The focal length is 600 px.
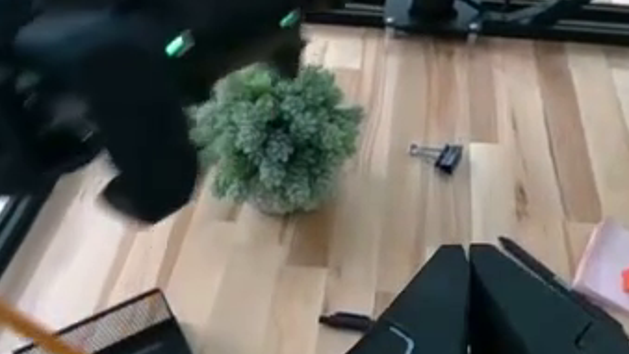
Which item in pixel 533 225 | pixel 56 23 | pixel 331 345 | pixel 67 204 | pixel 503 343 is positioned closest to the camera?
pixel 503 343

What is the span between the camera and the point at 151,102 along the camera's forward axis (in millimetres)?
226

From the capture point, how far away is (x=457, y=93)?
0.694 m

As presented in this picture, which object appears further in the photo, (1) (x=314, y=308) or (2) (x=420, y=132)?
(2) (x=420, y=132)

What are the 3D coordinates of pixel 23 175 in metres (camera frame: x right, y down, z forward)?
(-0.099, -0.001, 0.230)

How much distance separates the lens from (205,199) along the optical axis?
1.994ft

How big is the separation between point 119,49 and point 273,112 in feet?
0.934

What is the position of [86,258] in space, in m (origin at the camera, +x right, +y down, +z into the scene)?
(-0.195, 0.071, 0.569)

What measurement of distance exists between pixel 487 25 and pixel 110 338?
0.563 metres

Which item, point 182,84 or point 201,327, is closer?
point 182,84

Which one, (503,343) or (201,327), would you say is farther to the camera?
(201,327)

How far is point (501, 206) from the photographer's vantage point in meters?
0.577

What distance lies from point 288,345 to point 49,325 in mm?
193

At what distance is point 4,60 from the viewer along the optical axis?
0.716 feet

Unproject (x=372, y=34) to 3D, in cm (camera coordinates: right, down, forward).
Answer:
(7.7, -18.6, 78.2)

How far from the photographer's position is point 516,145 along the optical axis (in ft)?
2.071

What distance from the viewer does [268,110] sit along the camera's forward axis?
498 mm

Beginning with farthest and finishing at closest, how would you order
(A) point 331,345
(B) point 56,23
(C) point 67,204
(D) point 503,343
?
1. (C) point 67,204
2. (A) point 331,345
3. (B) point 56,23
4. (D) point 503,343

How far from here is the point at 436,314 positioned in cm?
7.4

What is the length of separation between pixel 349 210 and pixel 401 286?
0.321ft

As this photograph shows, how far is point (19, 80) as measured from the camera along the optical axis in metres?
0.220

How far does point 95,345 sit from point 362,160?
11.55 inches

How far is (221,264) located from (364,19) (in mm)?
397
